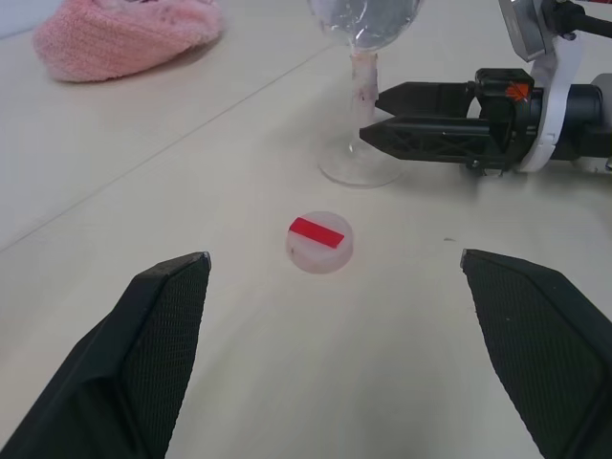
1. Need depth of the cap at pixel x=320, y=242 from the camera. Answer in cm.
20.6 centimeters
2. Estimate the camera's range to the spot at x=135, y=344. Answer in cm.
6.2 centimeters
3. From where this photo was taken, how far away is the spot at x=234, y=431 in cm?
15.1 centimeters
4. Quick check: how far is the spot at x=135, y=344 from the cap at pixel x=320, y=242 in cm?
14.9 centimeters
